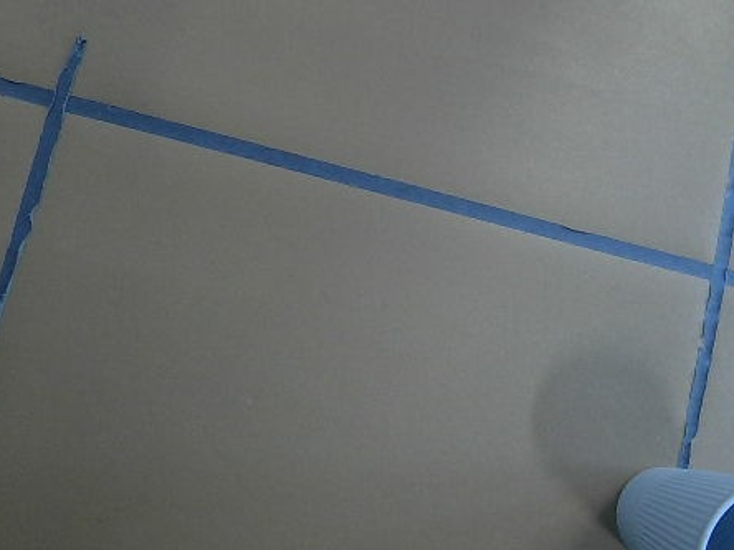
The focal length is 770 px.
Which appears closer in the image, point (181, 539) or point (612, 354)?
point (181, 539)

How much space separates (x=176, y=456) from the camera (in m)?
0.42

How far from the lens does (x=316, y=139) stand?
440 millimetres

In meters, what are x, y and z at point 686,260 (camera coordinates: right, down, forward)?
(0.196, -0.009, 0.468)

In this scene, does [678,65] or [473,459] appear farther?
[678,65]

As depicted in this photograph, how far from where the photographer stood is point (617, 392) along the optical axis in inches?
17.97

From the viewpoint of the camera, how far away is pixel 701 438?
46.2 centimetres

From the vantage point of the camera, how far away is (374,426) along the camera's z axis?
435 millimetres

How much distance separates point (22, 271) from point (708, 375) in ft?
1.31

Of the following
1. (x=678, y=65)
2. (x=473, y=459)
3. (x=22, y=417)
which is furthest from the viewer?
(x=678, y=65)

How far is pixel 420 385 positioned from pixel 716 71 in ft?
0.89

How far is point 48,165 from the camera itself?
418mm

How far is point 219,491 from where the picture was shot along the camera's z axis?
0.42 meters

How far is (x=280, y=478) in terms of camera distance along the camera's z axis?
42.5cm

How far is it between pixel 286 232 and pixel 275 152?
0.150 ft

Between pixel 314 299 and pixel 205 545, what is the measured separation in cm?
14.4

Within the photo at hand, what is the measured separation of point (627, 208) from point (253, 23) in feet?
0.81

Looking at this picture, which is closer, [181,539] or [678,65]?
[181,539]

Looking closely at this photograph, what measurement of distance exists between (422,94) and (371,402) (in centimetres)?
18.1

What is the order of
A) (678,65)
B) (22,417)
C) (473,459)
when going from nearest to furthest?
(22,417) < (473,459) < (678,65)

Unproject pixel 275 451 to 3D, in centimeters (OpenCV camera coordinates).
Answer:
(-5.0, 9.7, 42.6)

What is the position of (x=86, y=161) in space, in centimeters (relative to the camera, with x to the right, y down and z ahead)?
(-15.3, -6.2, 42.1)

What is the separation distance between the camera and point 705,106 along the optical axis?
1.561ft
